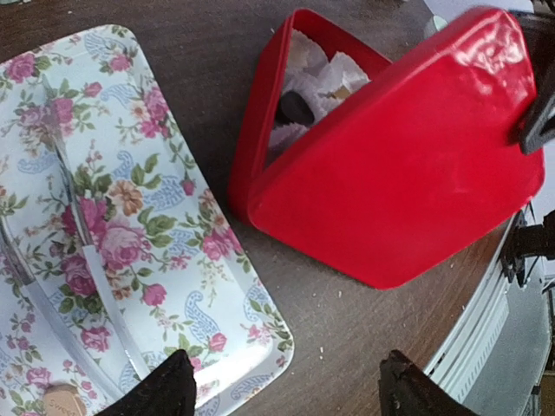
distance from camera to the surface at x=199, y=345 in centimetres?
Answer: 17.7
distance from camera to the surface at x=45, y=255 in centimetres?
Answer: 13.8
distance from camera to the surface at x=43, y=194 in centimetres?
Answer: 14.3
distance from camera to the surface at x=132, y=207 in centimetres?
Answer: 17.2
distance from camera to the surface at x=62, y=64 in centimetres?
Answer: 15.6
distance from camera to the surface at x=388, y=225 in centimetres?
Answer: 18.4
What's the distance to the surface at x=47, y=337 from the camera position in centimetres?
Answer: 12.7
